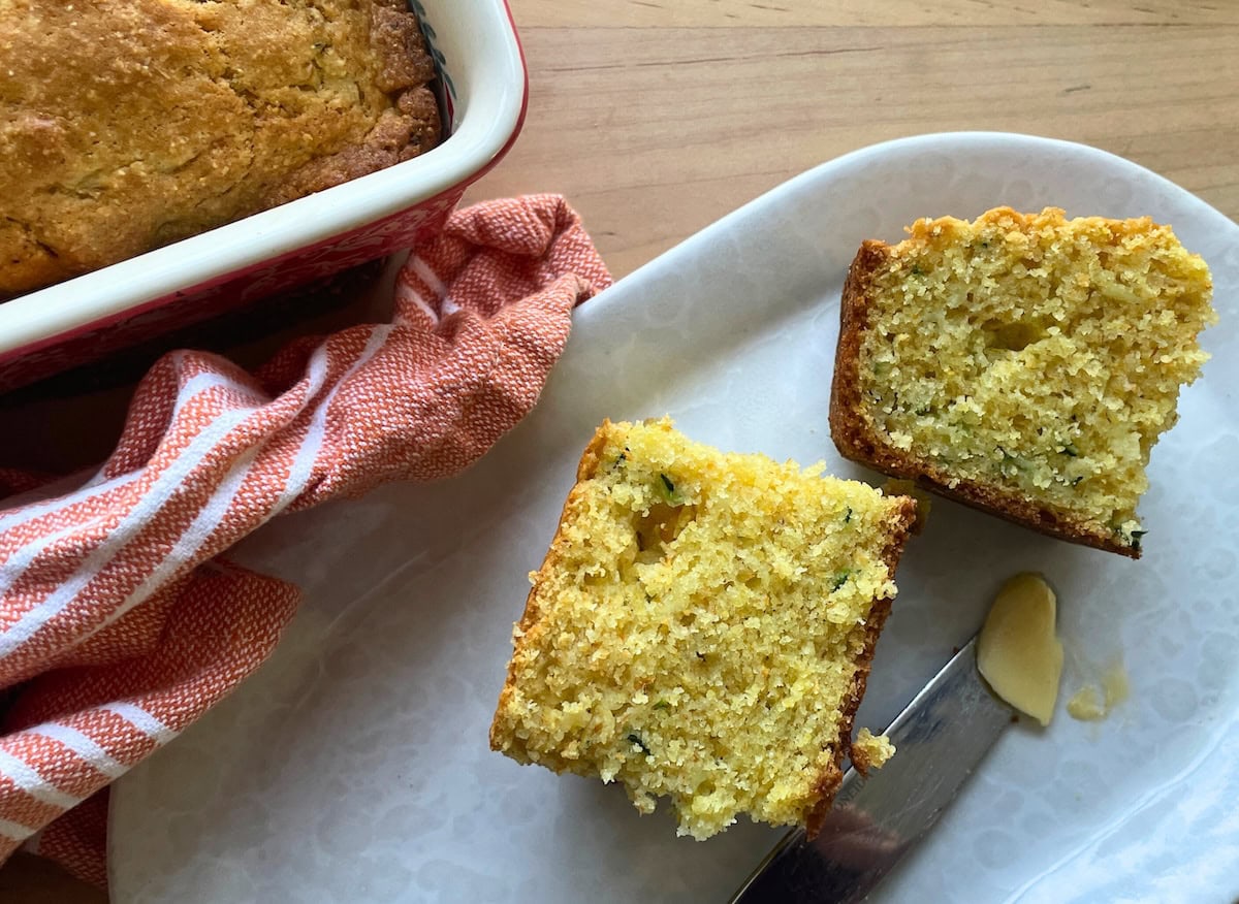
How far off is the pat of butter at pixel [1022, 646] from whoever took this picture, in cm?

About 32.7 cm.

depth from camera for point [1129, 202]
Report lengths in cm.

About 33.9 cm.

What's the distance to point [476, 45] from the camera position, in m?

About 0.273 m.

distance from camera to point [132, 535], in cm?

About 28.4 cm.

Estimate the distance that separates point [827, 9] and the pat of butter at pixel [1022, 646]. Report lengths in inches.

About 5.6 in.

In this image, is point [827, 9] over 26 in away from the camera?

Nope.

